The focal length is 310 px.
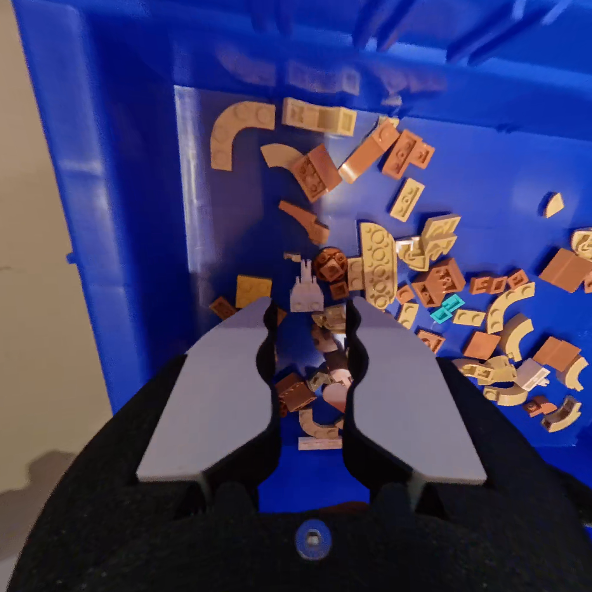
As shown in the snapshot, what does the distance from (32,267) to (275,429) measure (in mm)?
144

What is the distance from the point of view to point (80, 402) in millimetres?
177

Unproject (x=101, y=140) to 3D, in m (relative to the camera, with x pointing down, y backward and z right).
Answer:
(-0.039, -0.087, -0.049)

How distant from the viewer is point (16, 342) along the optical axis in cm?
16.1

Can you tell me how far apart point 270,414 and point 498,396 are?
0.163 meters

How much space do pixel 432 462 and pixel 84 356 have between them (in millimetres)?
173

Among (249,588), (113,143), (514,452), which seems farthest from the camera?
(113,143)

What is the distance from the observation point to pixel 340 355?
0.160m

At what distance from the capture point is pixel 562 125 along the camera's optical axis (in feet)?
0.383

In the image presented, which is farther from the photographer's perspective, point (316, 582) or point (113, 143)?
point (113, 143)

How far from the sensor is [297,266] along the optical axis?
0.150m

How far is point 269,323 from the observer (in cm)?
12.2

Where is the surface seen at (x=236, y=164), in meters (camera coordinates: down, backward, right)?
(-0.052, -0.133, -0.023)

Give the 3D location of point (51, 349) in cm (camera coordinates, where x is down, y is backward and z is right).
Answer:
(2.8, -16.4, -12.3)

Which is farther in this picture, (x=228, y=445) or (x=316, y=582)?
(x=228, y=445)

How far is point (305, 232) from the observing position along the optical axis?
0.472 ft

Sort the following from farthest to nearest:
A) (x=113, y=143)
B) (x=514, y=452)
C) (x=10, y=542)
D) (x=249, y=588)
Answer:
1. (x=10, y=542)
2. (x=113, y=143)
3. (x=514, y=452)
4. (x=249, y=588)

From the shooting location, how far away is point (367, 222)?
142mm

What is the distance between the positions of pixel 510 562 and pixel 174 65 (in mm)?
145

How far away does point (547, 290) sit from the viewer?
15.8 centimetres

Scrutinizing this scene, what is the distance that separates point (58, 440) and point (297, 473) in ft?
0.467

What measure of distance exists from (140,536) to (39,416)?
176mm
